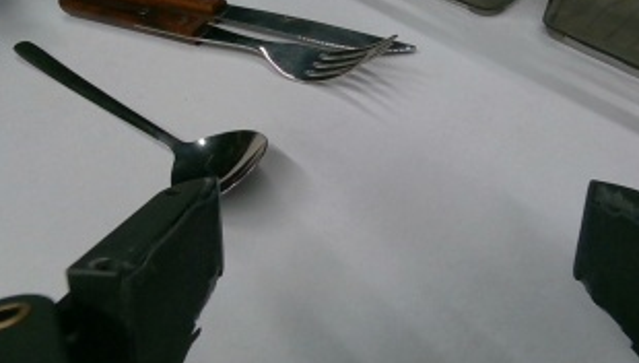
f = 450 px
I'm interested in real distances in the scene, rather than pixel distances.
A straight line from the spot at pixel [423, 116] to the spot at pixel [503, 298] would be 8.0 centimeters long.
The straight-line distance between the spot at pixel [184, 15] and the spot at pixel [190, 176] is 11.1 centimeters.
The distance from the spot at pixel [561, 97] to the spot at pixel [569, 110] is 0.7 centimeters.
Judging by eye, the spot at pixel [190, 176] is 16.9 centimeters from the camera.
Along the camera's viewing axis, the spot at pixel [569, 110] is 17.0 centimeters out.
Out of the spot at pixel [561, 97] and the spot at pixel [132, 44], closest to the camera is the spot at pixel [561, 97].
